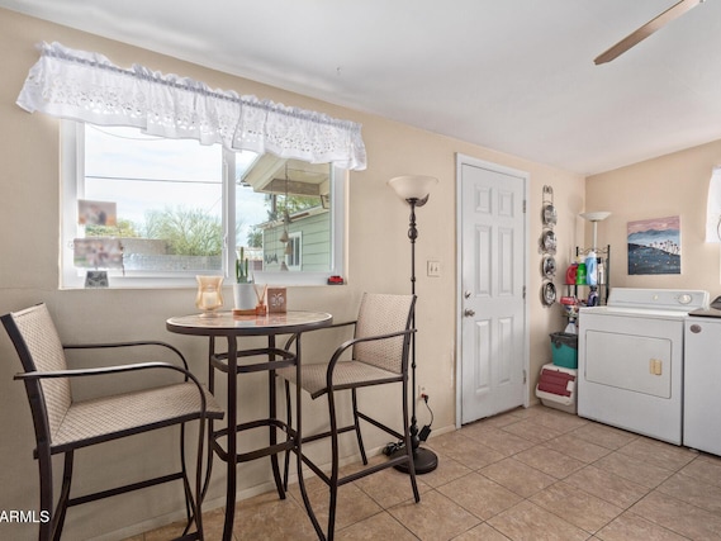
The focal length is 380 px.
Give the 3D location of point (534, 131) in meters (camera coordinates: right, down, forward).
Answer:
(1.28, -1.02, 2.74)

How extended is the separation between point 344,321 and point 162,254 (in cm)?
106

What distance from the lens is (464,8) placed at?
154 centimetres

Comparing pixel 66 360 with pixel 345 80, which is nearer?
pixel 66 360

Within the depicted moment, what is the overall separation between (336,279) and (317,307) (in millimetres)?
206

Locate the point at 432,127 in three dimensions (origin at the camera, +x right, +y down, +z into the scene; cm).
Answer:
(51, -101, 265)

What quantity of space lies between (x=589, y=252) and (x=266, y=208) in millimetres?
3271

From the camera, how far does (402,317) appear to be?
198 cm

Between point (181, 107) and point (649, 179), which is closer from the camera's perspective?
point (181, 107)

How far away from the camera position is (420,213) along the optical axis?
2657 mm

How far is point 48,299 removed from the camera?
1571 mm

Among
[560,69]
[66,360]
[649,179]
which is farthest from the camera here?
[649,179]

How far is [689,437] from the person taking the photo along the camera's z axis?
2.53 metres

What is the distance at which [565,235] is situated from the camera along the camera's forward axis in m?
3.68

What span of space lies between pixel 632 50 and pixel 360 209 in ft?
5.34

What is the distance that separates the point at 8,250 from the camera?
4.93ft

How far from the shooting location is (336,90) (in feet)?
7.02

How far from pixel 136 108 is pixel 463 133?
6.86ft

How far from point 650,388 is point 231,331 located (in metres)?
3.01

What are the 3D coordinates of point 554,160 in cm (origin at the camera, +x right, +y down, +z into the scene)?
(175, -99, 337)

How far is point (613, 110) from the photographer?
2491 mm

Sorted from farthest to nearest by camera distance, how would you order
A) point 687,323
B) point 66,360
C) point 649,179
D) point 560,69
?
point 649,179, point 687,323, point 560,69, point 66,360

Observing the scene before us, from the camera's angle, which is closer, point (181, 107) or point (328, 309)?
point (181, 107)
